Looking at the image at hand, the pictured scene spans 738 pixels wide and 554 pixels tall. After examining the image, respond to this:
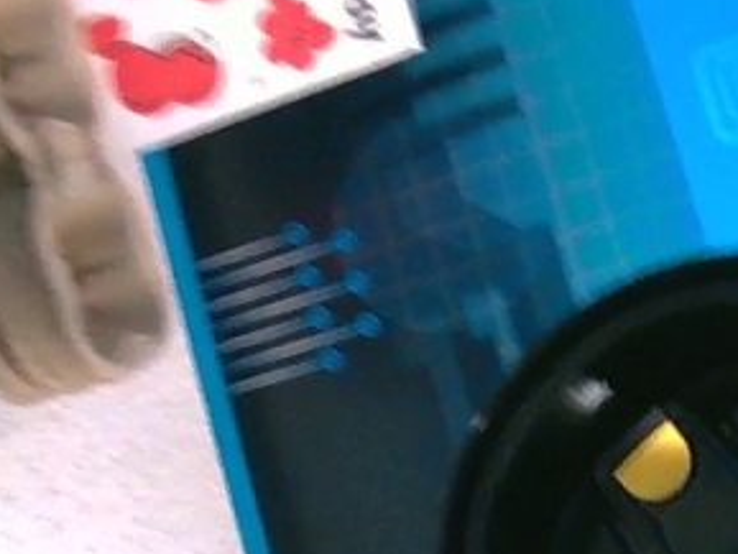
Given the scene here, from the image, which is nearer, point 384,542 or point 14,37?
point 14,37

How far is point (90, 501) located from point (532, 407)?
1.581ft

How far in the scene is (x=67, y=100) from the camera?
520mm

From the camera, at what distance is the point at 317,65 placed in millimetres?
550

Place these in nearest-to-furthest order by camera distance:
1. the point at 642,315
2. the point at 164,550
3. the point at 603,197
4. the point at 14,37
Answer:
the point at 642,315, the point at 14,37, the point at 164,550, the point at 603,197

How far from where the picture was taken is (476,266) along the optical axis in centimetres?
80.8

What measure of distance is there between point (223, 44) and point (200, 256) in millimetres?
353

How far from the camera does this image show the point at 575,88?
0.802 metres

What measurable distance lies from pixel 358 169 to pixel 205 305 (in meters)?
0.175

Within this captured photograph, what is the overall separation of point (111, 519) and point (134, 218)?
19.3cm

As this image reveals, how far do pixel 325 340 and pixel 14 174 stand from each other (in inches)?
16.02

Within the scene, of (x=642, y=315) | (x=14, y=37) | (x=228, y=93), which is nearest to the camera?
(x=642, y=315)

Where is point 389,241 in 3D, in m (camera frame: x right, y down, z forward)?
(0.018, -0.028, 0.830)

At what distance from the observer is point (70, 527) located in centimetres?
56.1

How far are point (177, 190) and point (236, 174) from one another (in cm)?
5.6

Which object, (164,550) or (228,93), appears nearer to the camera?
(228,93)

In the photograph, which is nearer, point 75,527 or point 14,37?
point 14,37

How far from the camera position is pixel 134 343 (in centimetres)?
51.1

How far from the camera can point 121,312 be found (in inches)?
21.01

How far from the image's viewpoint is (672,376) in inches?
6.52

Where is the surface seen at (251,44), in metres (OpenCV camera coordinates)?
(-0.062, -0.122, 0.544)

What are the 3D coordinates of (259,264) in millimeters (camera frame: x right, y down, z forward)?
(-93, -9, 859)

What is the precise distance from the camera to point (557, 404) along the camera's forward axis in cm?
16.3
